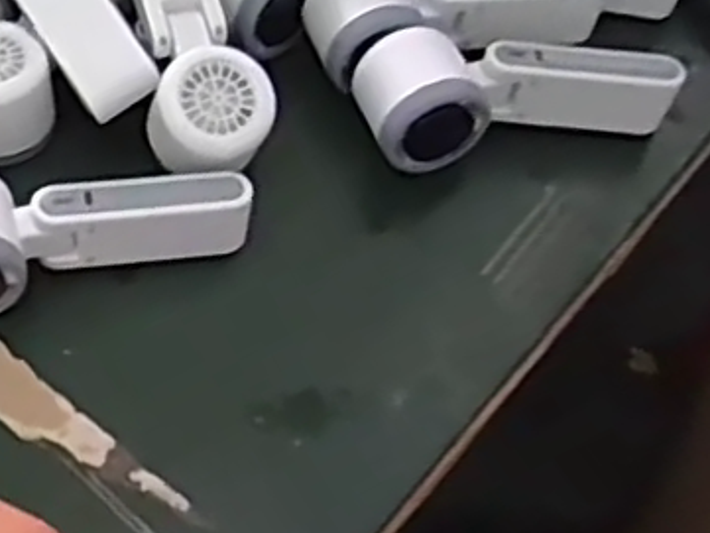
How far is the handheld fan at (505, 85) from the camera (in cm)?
59.2
